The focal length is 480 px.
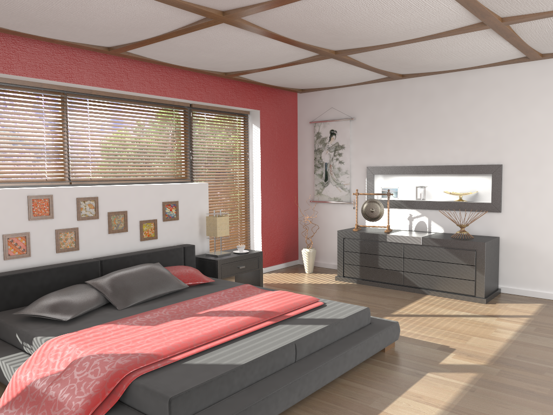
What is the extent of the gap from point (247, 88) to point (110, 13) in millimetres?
2944

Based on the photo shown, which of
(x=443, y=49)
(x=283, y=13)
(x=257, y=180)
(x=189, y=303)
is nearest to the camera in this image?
(x=283, y=13)

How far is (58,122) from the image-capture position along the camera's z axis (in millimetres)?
4274

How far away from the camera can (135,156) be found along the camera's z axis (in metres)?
4.93

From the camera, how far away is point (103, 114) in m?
4.62

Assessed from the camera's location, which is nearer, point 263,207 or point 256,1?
point 256,1

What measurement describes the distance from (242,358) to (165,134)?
3.31 metres

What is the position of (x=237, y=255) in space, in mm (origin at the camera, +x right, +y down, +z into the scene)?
(-419, 518, 5129)

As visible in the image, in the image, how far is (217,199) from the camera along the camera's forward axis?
19.2ft

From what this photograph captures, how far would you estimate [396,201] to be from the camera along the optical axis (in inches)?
230

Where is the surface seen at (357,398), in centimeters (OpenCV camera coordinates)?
(47, 110, 277)

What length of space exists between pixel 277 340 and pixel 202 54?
2.55 m

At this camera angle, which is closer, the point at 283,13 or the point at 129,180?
the point at 283,13

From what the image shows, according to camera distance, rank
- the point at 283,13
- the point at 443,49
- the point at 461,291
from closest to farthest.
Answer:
the point at 283,13, the point at 443,49, the point at 461,291

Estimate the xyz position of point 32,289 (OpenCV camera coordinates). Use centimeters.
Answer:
(-189, 63, 371)

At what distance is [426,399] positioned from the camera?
2.75m

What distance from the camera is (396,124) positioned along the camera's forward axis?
5.80 m

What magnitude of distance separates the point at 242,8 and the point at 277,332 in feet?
6.86

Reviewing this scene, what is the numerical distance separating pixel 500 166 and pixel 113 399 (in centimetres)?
441

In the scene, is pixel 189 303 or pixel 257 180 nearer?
pixel 189 303

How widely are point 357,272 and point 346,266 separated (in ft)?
0.54

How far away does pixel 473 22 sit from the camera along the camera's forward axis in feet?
11.5

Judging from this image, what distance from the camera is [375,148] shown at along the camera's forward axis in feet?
19.7
